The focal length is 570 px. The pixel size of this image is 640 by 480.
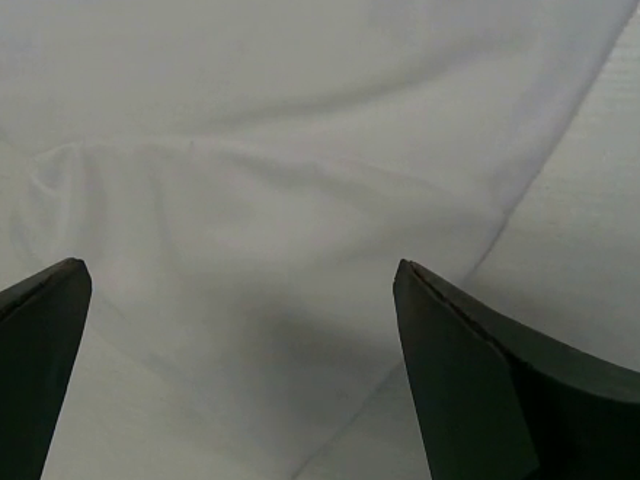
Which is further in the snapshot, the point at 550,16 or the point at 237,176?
the point at 237,176

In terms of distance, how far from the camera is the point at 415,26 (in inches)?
7.55

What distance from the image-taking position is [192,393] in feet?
0.784

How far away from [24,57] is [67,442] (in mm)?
179

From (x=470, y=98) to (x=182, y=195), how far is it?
11.4 cm

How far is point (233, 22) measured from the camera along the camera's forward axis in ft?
0.683

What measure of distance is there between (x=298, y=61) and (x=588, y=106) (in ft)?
0.316

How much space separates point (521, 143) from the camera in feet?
0.621

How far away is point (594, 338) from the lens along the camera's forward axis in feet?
0.635

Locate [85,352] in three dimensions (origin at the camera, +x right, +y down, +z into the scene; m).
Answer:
(-0.107, 0.051, 0.251)

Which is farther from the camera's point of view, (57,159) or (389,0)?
(57,159)

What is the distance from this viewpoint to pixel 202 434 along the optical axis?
0.241m

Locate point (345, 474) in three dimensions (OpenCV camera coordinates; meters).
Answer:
(0.009, 0.090, 0.226)

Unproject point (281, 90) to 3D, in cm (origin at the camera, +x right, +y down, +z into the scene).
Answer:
(-1.4, -5.5, 20.8)

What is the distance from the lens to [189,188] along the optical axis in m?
0.224

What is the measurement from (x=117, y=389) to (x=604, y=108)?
0.219 m

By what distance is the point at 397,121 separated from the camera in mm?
199

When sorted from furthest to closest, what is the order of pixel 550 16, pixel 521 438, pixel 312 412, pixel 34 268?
pixel 34 268
pixel 312 412
pixel 550 16
pixel 521 438

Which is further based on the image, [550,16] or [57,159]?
[57,159]

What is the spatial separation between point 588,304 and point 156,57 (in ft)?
0.589

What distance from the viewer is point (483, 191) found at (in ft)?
0.640

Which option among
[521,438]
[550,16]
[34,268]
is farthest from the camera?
[34,268]

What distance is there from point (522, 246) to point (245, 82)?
11.4cm
